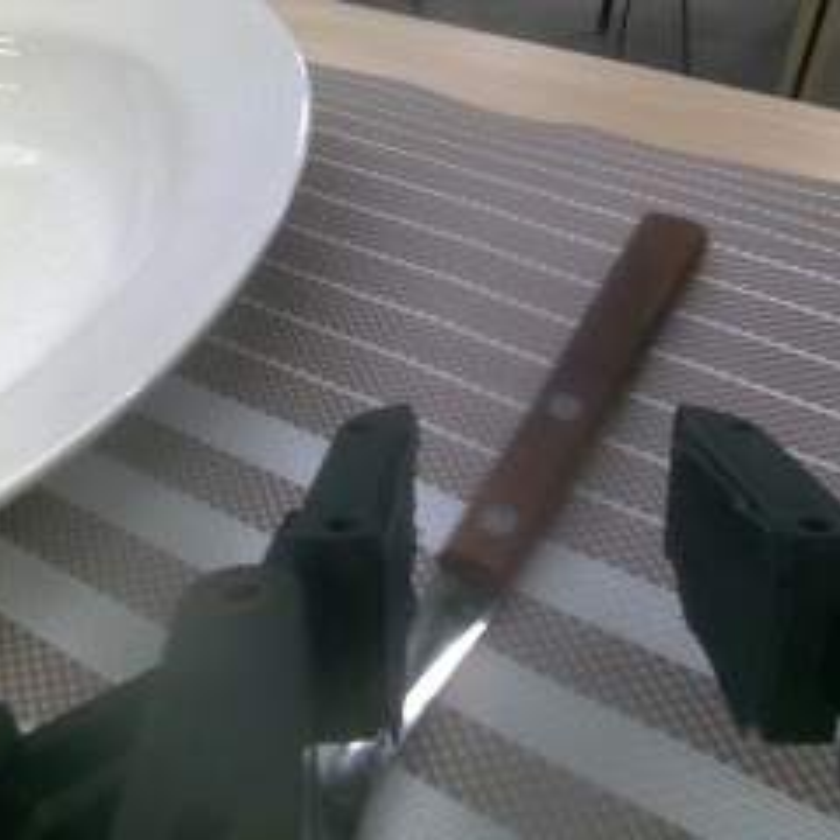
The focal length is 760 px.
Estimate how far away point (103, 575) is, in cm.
13.4
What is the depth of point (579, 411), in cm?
14.0
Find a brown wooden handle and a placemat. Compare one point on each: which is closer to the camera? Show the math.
Brown wooden handle: pixel (523, 491), depth ≈ 13.0 cm
Placemat: pixel (467, 208), depth ≈ 19.2 cm
Compare the depths: 13.0 < 19.2
Answer: brown wooden handle
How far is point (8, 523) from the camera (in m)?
0.141
